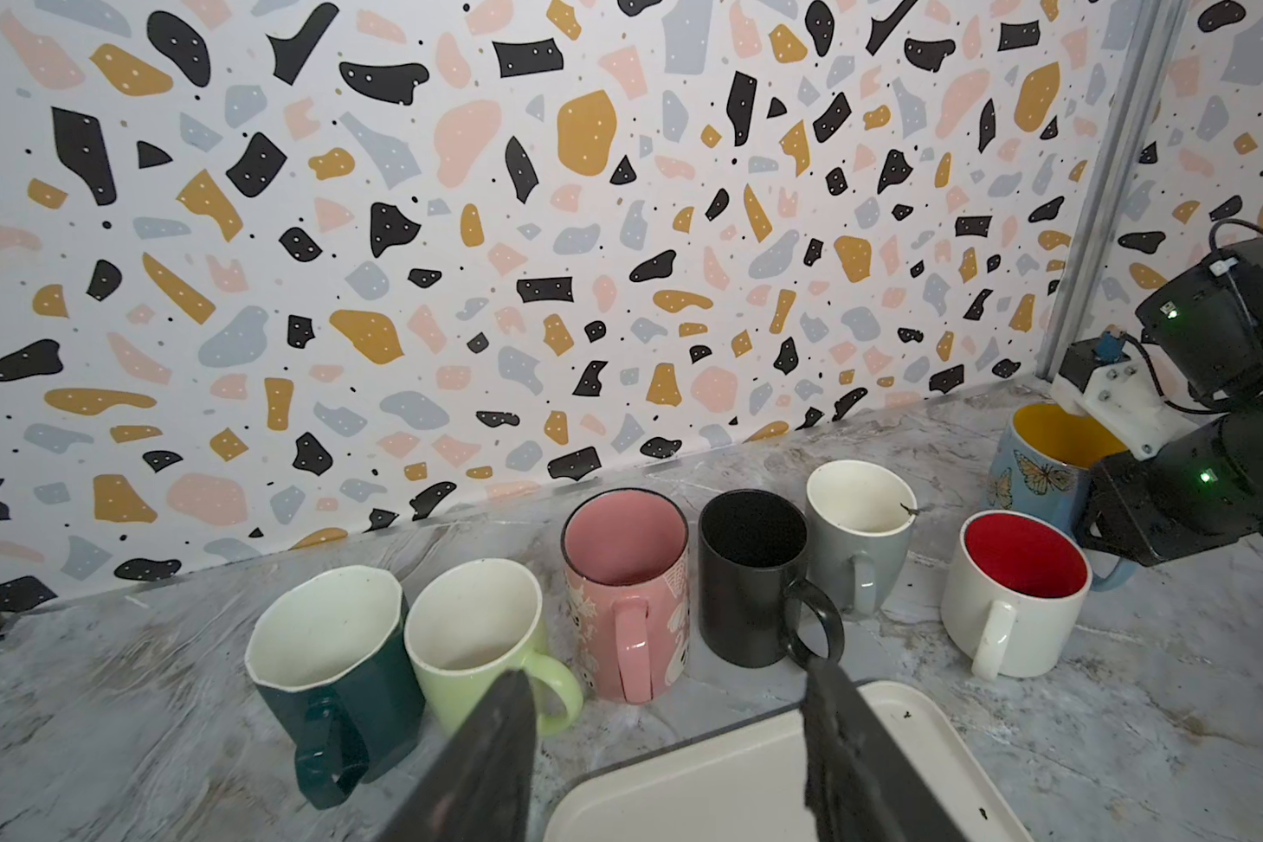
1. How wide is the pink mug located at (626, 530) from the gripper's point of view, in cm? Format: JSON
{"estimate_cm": 7.8}
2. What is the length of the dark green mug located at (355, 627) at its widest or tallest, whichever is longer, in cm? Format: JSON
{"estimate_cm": 12.2}
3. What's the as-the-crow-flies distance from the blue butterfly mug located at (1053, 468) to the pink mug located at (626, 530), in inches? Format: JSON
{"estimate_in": 13.1}
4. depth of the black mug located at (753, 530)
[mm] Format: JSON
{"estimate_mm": 473}
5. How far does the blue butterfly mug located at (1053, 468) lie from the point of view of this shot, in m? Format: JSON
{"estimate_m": 0.450}
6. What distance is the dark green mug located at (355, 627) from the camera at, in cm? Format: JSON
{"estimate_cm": 39.0}
